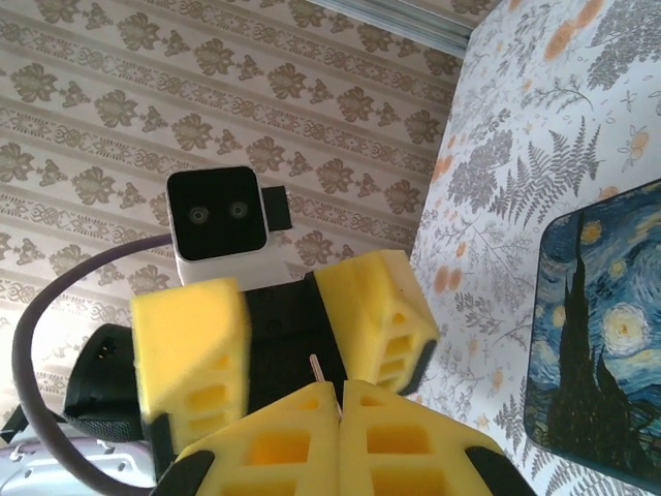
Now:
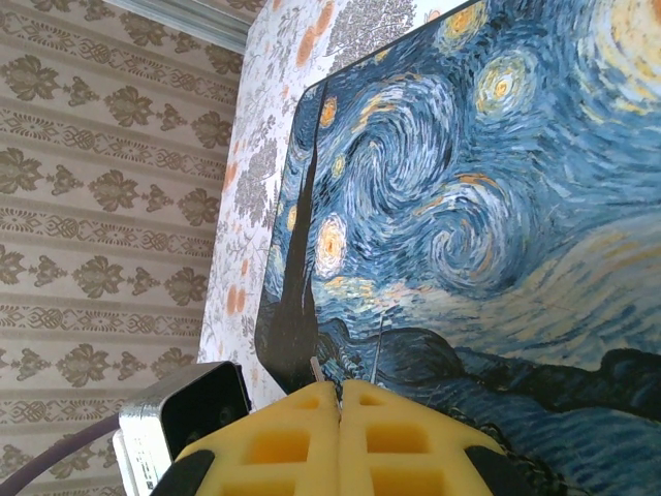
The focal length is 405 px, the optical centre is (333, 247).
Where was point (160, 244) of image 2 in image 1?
[365, 226]
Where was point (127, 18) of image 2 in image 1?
[363, 28]
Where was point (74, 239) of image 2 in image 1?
[300, 214]
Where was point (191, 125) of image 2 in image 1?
[404, 122]
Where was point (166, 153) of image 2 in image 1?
[380, 146]
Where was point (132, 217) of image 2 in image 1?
[345, 200]
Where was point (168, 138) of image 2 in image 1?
[383, 133]
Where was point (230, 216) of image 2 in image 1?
[442, 204]
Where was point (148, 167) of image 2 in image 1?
[363, 158]
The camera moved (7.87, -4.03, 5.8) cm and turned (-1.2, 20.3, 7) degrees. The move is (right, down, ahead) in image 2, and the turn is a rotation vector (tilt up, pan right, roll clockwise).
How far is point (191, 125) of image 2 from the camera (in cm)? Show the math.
Same point in image 1: (404, 122)
Lens distortion: small
Without the rotation = (404, 122) rotated by (1.2, -20.3, -7) degrees = (243, 113)
Disparity in x = 243 - 191 = 52 px
Pixels from centre = 243 - 333 = -90 px
Depth = (focal length * move right - pixels from centre * move ahead) / disparity = (405 * 7.87 - (-90) * 5.8) / 52 = (3187.35 - (-522)) / 52 = 3709.35 / 52 = 71.3 cm
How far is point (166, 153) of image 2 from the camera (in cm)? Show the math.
Same point in image 1: (380, 146)
Lens distortion: small
Without the rotation = (380, 146) rotated by (1.2, -20.3, -7) degrees = (221, 138)
Disparity in x = 221 - 166 = 55 px
Pixels from centre = 221 - 333 = -112 px
Depth = (focal length * move right - pixels from centre * move ahead) / disparity = (405 * 7.87 - (-112) * 5.8) / 55 = (3187.35 - (-649.6)) / 55 = 3836.95 / 55 = 69.8 cm
